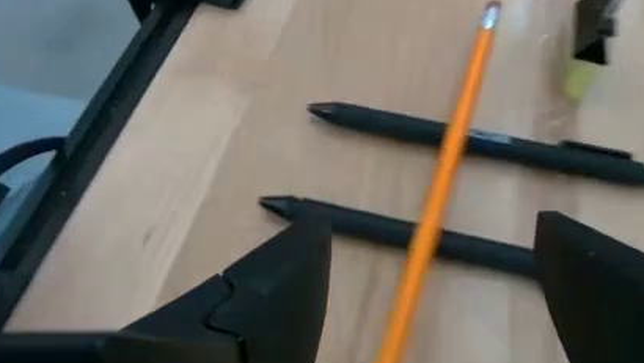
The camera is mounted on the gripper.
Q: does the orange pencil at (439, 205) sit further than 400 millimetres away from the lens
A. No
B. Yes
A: A.
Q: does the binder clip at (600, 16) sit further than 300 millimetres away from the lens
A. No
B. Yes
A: A.
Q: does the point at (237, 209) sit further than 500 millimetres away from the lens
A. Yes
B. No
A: B.
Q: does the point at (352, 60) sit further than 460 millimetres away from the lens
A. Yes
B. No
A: B.
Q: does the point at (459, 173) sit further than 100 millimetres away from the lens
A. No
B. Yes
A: B.
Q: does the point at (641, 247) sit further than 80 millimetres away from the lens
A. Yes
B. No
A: A.
